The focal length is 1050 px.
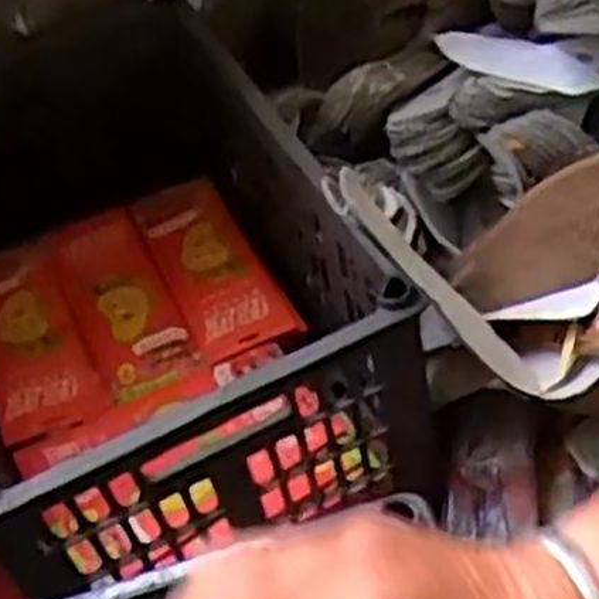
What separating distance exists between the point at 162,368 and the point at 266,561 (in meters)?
0.721

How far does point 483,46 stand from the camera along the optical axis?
0.903 metres

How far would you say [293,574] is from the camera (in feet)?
0.880

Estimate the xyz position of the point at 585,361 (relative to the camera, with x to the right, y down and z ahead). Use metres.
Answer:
(0.216, 0.047, 0.773)

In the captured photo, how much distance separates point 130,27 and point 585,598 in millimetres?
910

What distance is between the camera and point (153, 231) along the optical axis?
112.3 centimetres

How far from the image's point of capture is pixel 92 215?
1159 millimetres

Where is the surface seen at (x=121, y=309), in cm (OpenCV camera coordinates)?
(-17.3, 1.1, 105.3)

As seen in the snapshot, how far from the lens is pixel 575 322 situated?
2.566ft

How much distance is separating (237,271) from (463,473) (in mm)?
339

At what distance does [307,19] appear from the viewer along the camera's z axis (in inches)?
49.42

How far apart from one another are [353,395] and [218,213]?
406 millimetres

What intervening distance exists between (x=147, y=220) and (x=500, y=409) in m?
0.480

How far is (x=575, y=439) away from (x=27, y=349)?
0.525m

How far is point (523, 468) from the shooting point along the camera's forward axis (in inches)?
32.28

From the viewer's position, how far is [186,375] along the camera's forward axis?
38.37 inches

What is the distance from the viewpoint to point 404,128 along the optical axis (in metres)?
0.888

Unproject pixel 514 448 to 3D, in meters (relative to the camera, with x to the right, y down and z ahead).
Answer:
(0.174, 0.121, 0.830)
